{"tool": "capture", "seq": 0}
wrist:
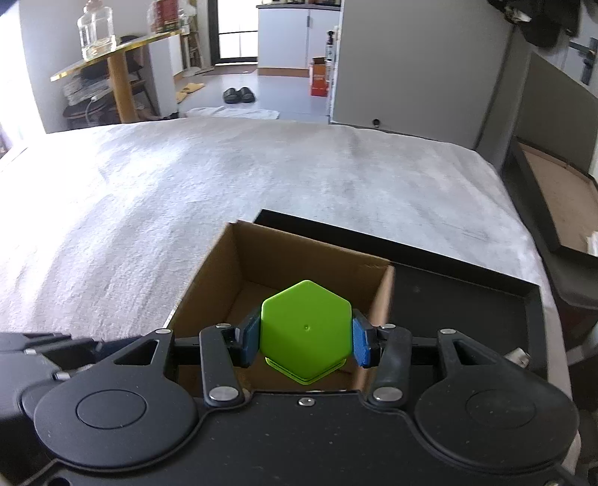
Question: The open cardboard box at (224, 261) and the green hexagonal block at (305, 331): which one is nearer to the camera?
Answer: The green hexagonal block

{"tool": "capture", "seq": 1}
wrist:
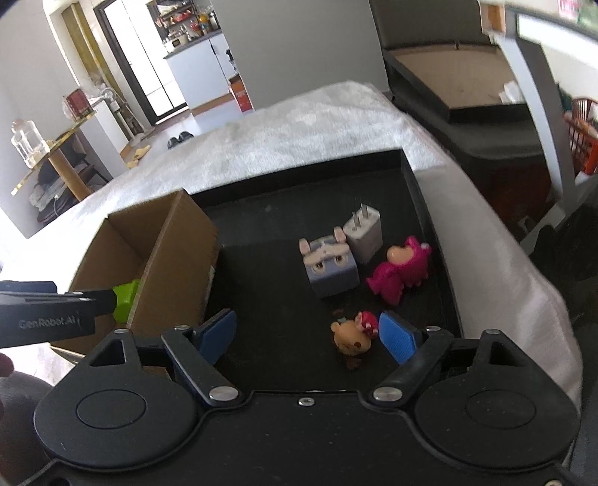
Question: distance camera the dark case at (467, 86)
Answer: 461 mm

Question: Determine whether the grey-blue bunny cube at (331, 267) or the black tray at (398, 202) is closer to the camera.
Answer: The grey-blue bunny cube

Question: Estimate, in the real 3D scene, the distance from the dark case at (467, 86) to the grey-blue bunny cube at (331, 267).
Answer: 544 mm

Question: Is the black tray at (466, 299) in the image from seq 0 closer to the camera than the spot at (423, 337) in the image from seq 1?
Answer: No

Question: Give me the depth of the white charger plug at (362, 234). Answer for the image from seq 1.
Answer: 239 mm

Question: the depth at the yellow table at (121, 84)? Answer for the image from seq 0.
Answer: 743 mm

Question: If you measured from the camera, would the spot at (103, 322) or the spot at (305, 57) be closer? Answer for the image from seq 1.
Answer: The spot at (103, 322)

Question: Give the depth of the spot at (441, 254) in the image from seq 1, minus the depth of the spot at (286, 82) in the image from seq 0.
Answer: -1886 mm

